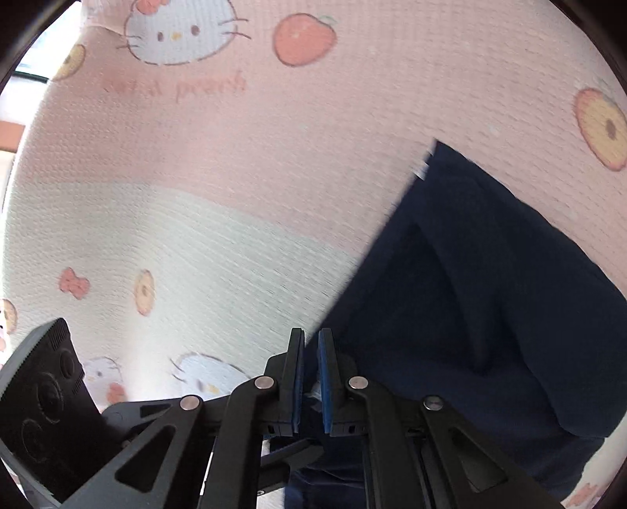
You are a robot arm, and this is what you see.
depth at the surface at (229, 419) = 0.050 metres
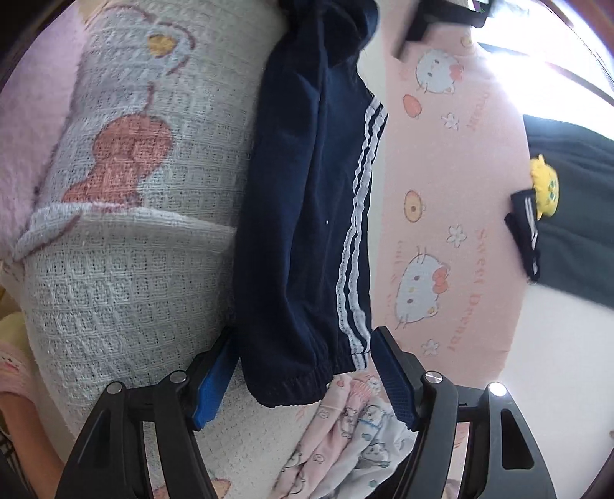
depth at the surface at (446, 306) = 0.500 metres
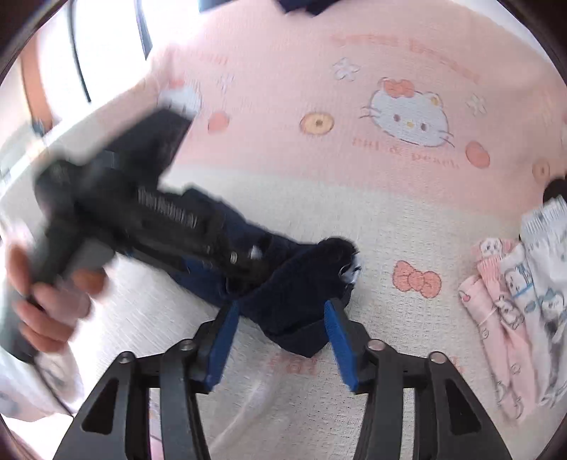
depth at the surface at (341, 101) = 0.365 metres
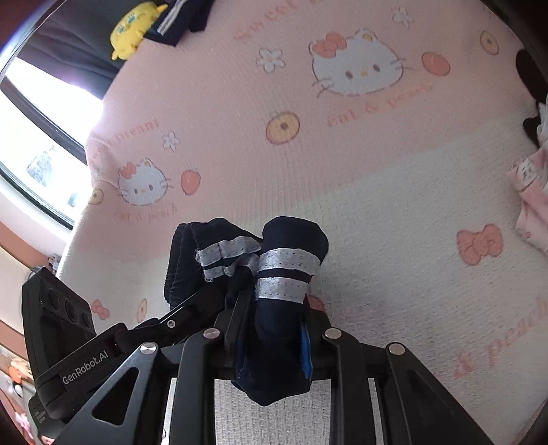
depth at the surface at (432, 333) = 0.094 metres
